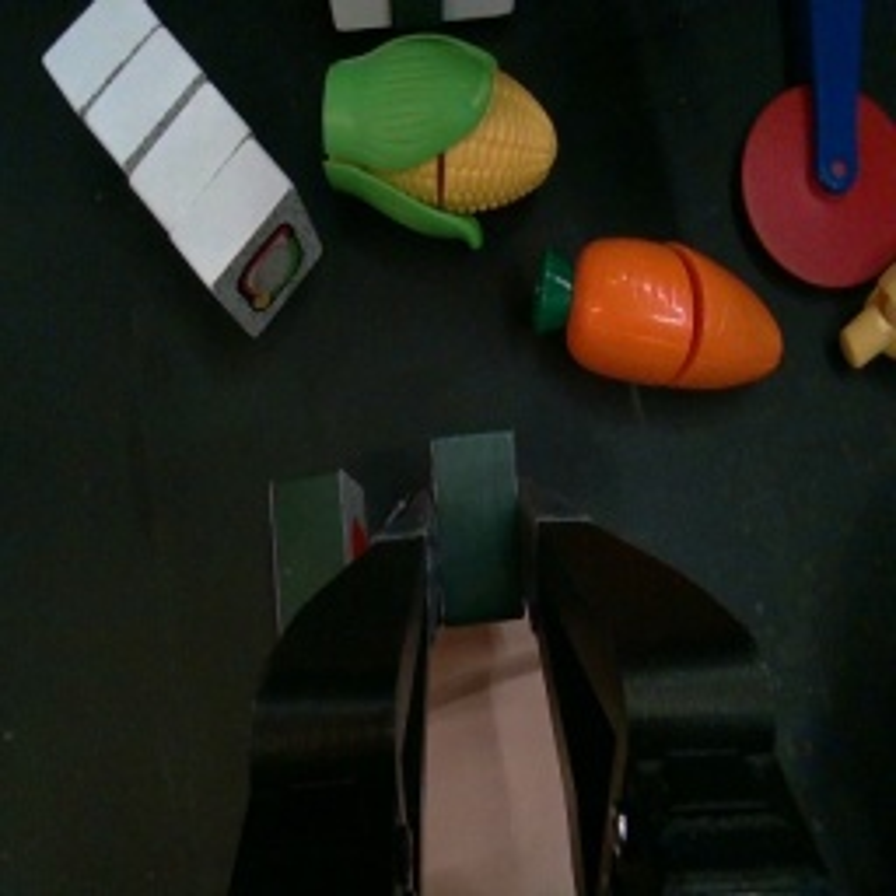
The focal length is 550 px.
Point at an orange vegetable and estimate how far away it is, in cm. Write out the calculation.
Location: (666, 309)
Edges: (568, 313), (771, 313)
Apparent size = 771 - 568 = 203 px
True size ~ 6.7 cm
Distance = focal length * true size / apparent size = 550 * 6.7 / 203 = 18.2 cm
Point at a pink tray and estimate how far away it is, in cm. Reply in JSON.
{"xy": [477, 754], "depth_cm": 17.7}
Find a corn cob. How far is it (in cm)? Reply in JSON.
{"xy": [439, 134], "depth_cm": 17.3}
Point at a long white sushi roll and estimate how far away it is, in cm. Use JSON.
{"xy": [183, 159], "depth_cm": 17.0}
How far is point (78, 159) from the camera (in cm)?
21.7
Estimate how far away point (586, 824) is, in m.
0.101
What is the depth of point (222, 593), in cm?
18.7
